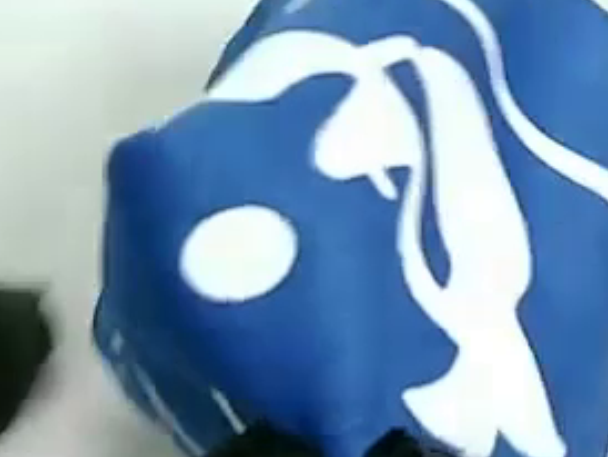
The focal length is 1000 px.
Query: Depth to the spot at pixel <80, 94>, please. (in mm)
Result: 347 millimetres.
Query: how far apart the spot at pixel <105, 123> and the spot at pixel <34, 404>
(in mm)
Result: 96 millimetres.
Query: please estimate depth for the spot at pixel <105, 123>
(in mm)
Result: 343 millimetres.
Query: I want to know how far the spot at pixel <54, 431> is from the spot at pixel <80, 94>. (in mm)
Result: 112 millimetres.
Query: Quick one: depth of the spot at pixel <34, 404>? (in mm)
Result: 337 millimetres.
Query: Guess how far the spot at pixel <54, 431> is from the lens. (in mm)
Result: 334 millimetres.
